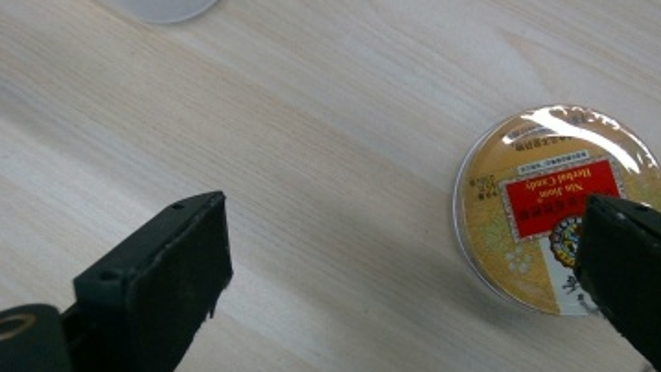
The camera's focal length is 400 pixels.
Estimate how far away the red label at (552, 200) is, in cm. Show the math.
Real span ~ 3.6 cm
Edge pixels: (512, 211), (616, 185)
Apparent span = sqrt((616 - 512)**2 + (211 - 185)**2) = 107 px
Distance from the camera = focal length * real span / apparent span = 400 * 3.6 / 107 = 13.5 cm
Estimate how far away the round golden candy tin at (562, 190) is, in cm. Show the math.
Real span ~ 7.0 cm
Edge pixels: (489, 286), (616, 122)
Apparent span = sqrt((616 - 489)**2 + (286 - 122)**2) = 207 px
Distance from the camera = focal length * real span / apparent span = 400 * 7.0 / 207 = 13.5 cm
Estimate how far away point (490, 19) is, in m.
0.16
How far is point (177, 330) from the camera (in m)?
0.07
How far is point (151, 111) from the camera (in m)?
0.16
